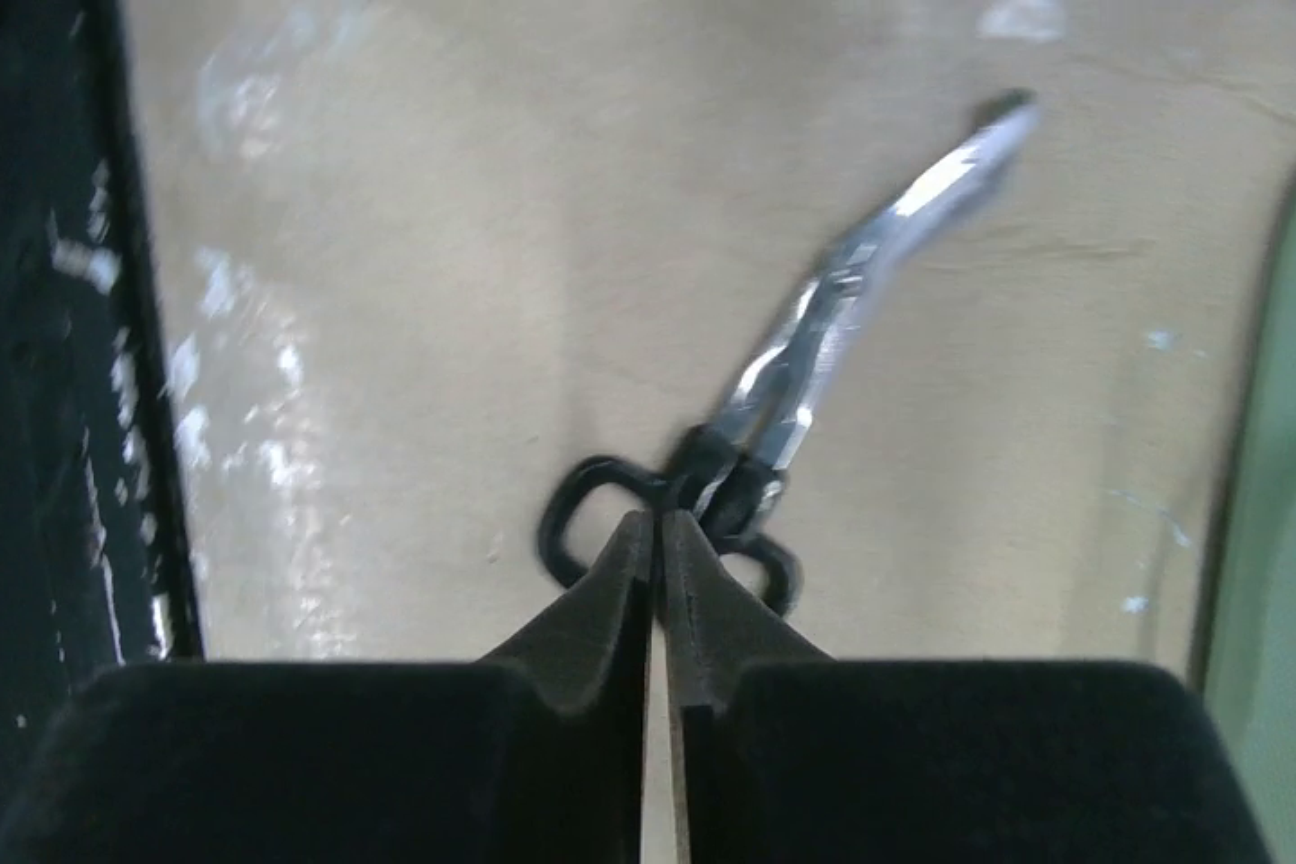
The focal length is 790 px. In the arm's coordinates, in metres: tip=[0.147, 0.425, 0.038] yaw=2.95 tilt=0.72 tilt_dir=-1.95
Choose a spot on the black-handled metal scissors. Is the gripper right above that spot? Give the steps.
Black-handled metal scissors: pixel (717, 481)
Where the gripper would land: (639, 489)
Error right in the picture ≈ 0.018 m
Error up in the picture ≈ 0.001 m
Picture right, in the arm's axes = (cos(yaw), sin(yaw)) = (cos(2.95), sin(2.95)) = (-0.982, 0.190)
Picture up, in the arm's axes = (-sin(yaw), cos(yaw)) = (-0.190, -0.982)
Move = error right × picture right + error up × picture up = 0.018 × (-0.982, 0.190) + 0.001 × (-0.190, -0.982) = (-0.018, 0.002) m
Goal = tip + move = (0.147, 0.425) + (-0.018, 0.002) = (0.129, 0.427) m
Length of the move = √((-0.018)² + 0.002²) = 0.018 m
Lined up (within 0.02 m)? 0.018 < 0.02, so yes
